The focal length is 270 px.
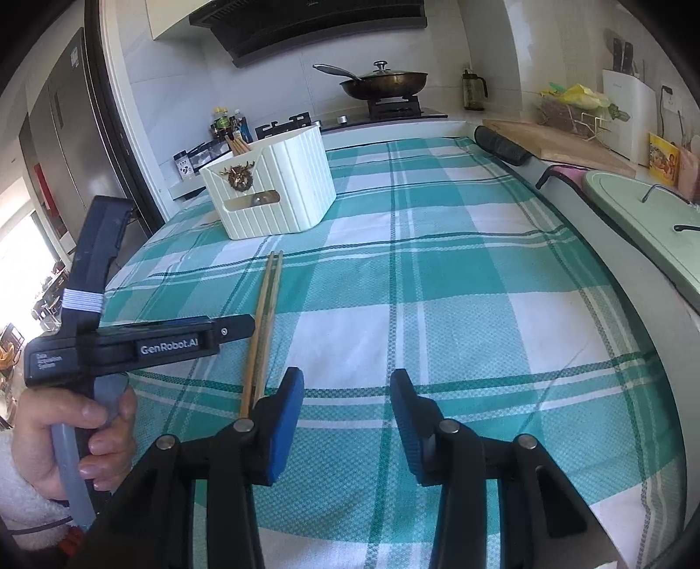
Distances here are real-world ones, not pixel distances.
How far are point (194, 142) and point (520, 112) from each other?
1.269 m

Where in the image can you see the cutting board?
[560, 140]

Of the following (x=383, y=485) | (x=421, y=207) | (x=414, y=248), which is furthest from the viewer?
(x=421, y=207)

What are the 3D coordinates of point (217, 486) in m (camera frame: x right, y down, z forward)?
(-0.033, 0.048, 0.052)

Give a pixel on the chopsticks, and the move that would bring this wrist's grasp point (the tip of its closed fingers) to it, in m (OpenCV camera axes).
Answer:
(263, 324), offset (-0.075, -0.017, 0.103)

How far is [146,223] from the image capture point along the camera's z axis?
0.832m

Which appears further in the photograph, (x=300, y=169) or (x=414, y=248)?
(x=300, y=169)

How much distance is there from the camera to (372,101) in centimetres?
75.1

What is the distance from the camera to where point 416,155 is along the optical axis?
20.60 inches

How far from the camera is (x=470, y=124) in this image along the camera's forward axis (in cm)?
52.5

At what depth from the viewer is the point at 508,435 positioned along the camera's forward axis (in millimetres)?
121

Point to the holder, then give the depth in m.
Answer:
[280,193], 0.309 m

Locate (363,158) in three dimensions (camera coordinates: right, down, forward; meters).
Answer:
(0.043, -0.341, 0.568)

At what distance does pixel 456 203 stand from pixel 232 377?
33.3 centimetres

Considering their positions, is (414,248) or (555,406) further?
(414,248)

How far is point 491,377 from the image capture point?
0.496 ft

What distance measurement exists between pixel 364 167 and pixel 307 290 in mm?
382

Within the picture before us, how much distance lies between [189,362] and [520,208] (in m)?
0.423

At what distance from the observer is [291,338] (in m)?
0.216

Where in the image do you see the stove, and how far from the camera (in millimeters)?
(394, 107), 743 millimeters

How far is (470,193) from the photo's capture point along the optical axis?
1.104 ft
